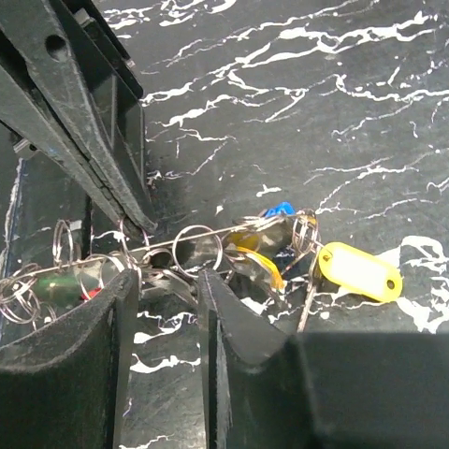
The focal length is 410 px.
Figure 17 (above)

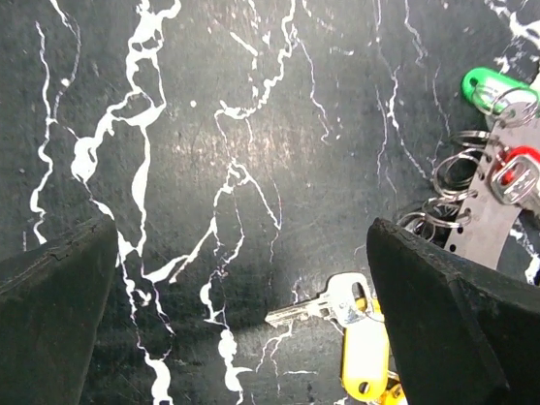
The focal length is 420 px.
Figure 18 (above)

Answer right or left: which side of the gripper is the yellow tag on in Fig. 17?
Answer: right
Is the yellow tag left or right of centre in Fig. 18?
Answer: right
